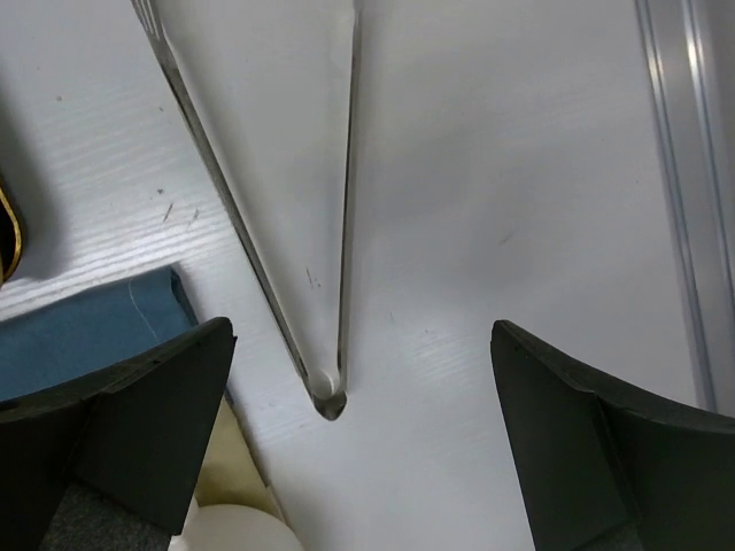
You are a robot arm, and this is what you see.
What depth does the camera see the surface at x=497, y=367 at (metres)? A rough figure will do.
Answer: 0.14
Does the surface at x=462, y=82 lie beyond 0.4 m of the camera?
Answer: No.
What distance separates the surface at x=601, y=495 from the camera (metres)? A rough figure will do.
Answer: 0.08
